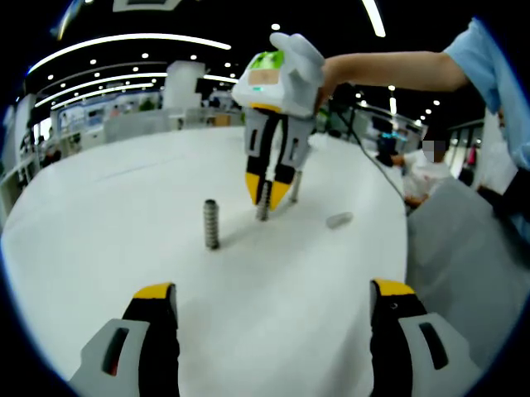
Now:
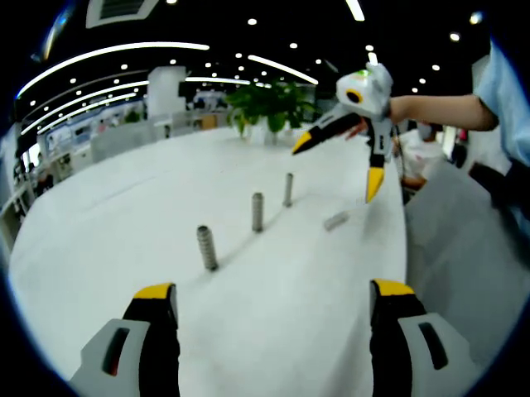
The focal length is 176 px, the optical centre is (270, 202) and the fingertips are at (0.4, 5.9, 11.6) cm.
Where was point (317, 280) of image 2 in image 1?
[318, 273]
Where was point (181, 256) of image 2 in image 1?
[183, 234]
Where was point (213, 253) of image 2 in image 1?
[216, 230]
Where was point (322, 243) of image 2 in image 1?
[325, 240]
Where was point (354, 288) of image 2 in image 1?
[354, 286]
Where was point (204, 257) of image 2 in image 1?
[206, 234]
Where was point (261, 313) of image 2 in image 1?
[258, 299]
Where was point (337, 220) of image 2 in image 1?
[341, 219]
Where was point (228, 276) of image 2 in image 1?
[229, 259]
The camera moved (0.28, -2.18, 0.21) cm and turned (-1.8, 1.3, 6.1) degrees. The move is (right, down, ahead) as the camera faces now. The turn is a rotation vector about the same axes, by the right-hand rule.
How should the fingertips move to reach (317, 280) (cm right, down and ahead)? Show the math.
Match in image 1: (318, 273)
Lens distortion: too large to triangulate
Estimated depth ≈ 17.5 cm
Right of the camera ≈ 5.2 cm
Down from the camera ≈ 8.6 cm
From the fingertips = (right, down, depth) - fingertips = (5.2, 8.6, 17.5) - (0.4, 5.9, 11.6) = (4.8, 2.7, 5.9) cm
Between the fingers? no
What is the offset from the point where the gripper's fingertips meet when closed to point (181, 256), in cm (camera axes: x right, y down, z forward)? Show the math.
Match in image 1: (183, 234)
Lens distortion: too large to triangulate
Estimated depth ≈ 19.1 cm
Right of the camera ≈ -10.9 cm
Down from the camera ≈ 6.8 cm
From the fingertips = (right, down, depth) - fingertips = (-10.9, 6.8, 19.1) - (0.4, 5.9, 11.6) = (-11.3, 0.9, 7.5) cm
Between the fingers? no
